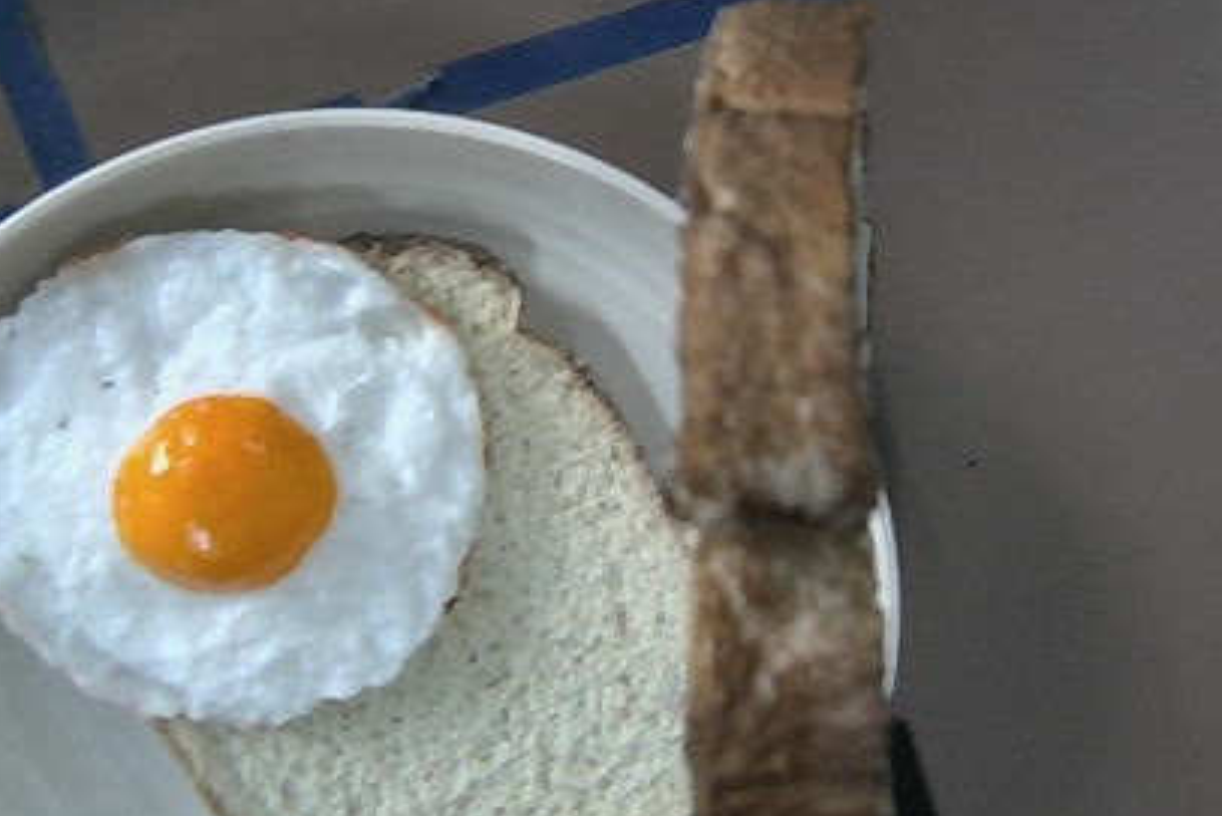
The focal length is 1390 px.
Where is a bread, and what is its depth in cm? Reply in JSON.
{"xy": [781, 480], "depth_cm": 11.4}
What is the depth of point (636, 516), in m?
0.27
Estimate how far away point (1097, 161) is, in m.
0.30
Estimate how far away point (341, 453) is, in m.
0.25
